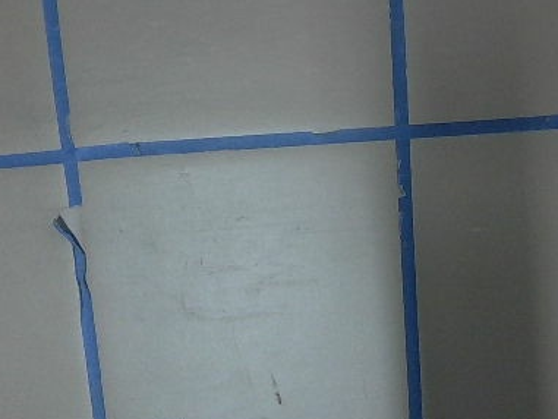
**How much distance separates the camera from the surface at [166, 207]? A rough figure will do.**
50 centimetres

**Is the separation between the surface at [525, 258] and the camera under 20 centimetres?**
no

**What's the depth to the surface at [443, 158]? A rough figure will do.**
47 centimetres

